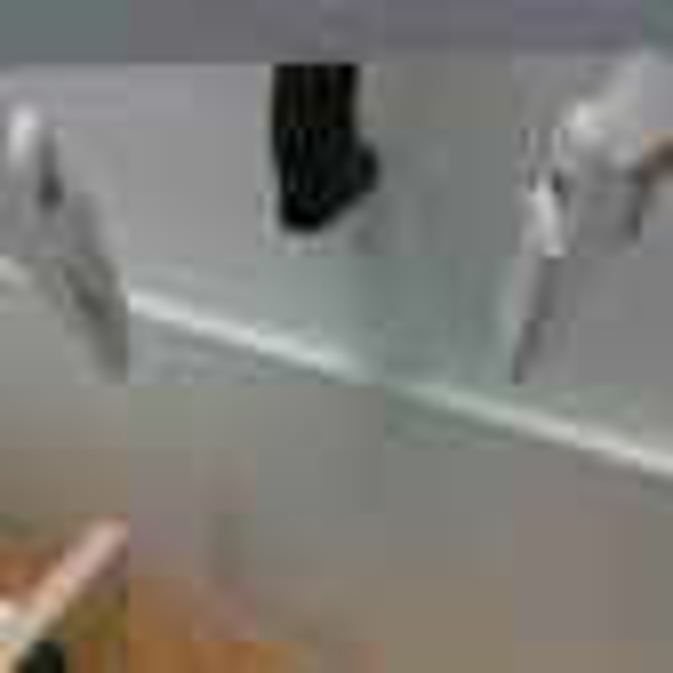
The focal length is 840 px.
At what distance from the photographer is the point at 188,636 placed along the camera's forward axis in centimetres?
55.0

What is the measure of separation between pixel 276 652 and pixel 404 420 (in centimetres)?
21.7

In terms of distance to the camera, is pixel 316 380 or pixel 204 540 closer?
pixel 316 380

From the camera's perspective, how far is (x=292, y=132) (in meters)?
0.297

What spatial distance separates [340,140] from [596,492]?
0.685 feet

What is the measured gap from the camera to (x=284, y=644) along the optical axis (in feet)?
1.751

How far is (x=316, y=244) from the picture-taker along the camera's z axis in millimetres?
401

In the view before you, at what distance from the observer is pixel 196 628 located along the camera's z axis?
0.555m

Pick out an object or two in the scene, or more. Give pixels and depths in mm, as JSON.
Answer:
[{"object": "dark vertical handle", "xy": [324, 148], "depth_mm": 300}]

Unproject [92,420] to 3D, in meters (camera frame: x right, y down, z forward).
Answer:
(-0.148, 0.049, 0.497)

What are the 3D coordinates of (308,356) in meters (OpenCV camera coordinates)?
(-0.018, 0.009, 0.420)

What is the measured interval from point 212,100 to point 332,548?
252mm

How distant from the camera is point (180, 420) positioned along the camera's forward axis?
0.471 m

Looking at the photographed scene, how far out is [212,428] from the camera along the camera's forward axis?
1.526 feet

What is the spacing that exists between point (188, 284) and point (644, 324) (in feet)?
0.741

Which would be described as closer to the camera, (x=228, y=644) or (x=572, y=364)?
(x=572, y=364)

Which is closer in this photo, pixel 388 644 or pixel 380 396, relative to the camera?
pixel 380 396

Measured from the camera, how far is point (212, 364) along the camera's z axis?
0.442m
